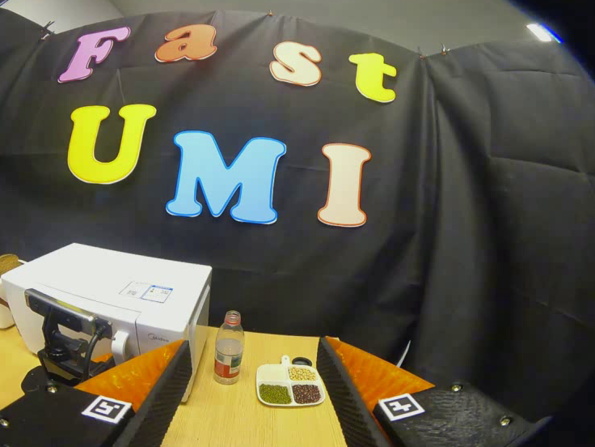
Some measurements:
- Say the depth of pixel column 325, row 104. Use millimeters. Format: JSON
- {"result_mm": 779}
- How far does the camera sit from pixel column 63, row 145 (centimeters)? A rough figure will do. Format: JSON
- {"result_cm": 58}
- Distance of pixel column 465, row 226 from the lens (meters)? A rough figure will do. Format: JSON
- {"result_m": 0.69}
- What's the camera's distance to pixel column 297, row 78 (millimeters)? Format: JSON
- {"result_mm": 756}
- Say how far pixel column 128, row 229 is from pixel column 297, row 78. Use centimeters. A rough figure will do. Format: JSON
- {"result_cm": 79}
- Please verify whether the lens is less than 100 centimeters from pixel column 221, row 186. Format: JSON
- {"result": true}
